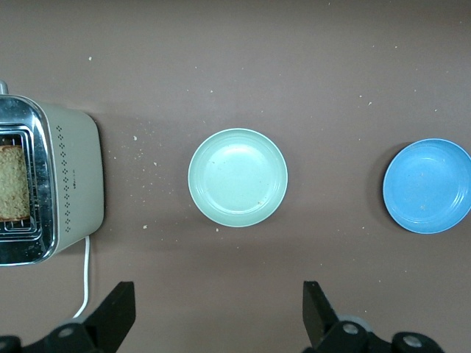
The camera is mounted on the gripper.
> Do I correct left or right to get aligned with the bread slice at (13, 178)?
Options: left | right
left
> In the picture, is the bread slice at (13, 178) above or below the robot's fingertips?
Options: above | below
above
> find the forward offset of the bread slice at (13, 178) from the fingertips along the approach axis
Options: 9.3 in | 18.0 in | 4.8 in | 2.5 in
9.3 in
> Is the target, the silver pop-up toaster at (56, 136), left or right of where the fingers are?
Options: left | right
left
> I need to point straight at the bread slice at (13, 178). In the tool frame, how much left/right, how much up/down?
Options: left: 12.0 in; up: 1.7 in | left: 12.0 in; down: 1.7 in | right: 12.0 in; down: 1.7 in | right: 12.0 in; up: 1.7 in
left: 12.0 in; up: 1.7 in
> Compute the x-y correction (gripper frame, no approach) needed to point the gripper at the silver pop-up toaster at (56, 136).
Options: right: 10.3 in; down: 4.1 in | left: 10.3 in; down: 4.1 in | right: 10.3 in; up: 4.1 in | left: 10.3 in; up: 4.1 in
left: 10.3 in; up: 4.1 in
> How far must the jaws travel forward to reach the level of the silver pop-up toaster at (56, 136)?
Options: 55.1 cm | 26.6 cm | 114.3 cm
26.6 cm
